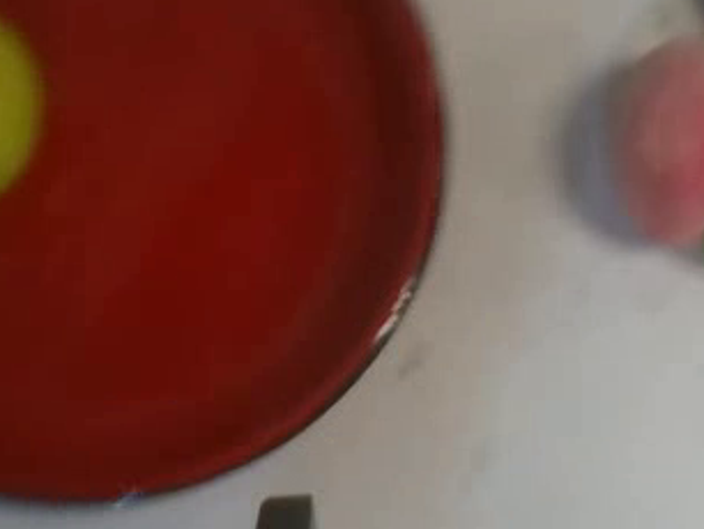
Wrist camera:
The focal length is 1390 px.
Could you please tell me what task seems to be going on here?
Possibly moving items onto or off a plate
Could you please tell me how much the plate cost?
Sorry, I can't tell its price from a photo
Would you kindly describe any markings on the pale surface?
A few faint, greyish smudges
Estimate depth: the spot at x=171, y=12. Use centimetres.
51
Work out how far the red plate at x=155, y=267 is from the camera's viewpoint. Use centimetres.
50
